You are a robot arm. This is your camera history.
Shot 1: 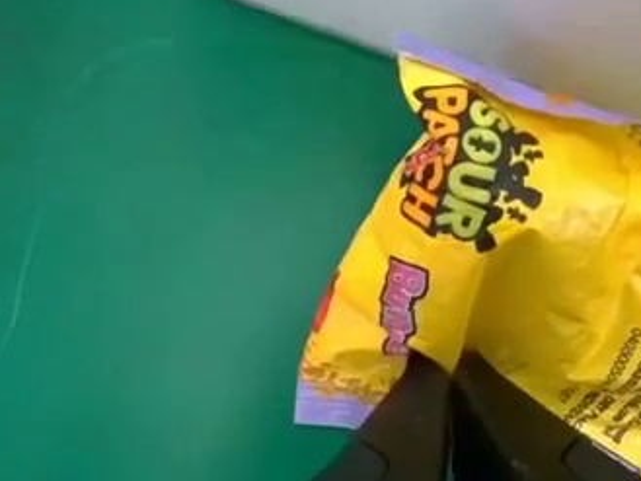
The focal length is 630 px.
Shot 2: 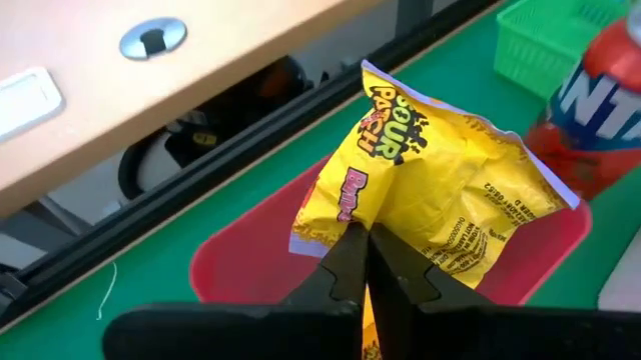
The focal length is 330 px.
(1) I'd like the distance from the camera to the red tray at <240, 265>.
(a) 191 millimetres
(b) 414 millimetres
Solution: (a) 191 millimetres
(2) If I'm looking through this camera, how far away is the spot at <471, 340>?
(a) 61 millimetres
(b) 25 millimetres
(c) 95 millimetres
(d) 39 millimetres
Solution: (d) 39 millimetres
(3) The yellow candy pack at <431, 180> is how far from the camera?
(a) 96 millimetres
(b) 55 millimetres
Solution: (a) 96 millimetres
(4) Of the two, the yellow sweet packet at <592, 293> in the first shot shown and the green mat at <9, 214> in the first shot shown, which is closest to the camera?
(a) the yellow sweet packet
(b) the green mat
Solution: (a) the yellow sweet packet
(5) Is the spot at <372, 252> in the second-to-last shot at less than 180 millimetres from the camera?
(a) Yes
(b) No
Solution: (a) Yes
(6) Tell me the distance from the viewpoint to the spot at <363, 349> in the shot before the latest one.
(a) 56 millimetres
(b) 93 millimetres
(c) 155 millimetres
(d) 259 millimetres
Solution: (b) 93 millimetres
